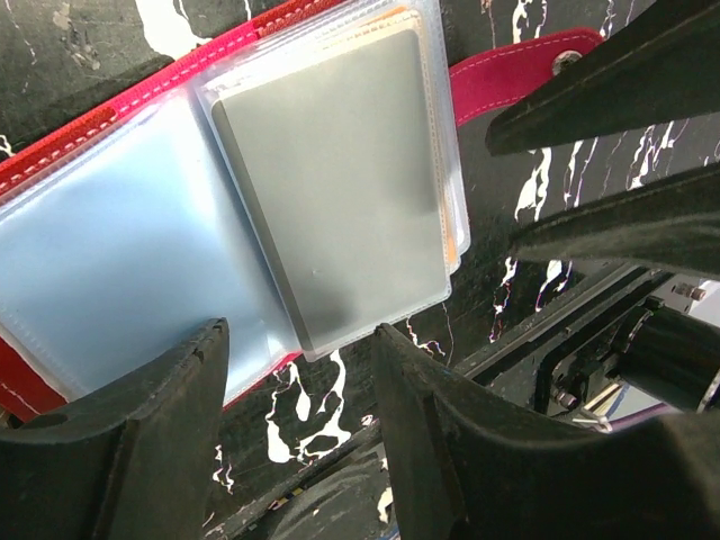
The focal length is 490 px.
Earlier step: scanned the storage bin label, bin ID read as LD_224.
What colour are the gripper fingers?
The gripper fingers are black.
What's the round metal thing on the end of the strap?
It's a snap fastener.
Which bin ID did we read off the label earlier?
The bin ID read earlier was LD_224.
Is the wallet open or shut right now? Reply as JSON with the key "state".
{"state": "open"}
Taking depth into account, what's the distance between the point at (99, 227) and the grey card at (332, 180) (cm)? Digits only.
6.0
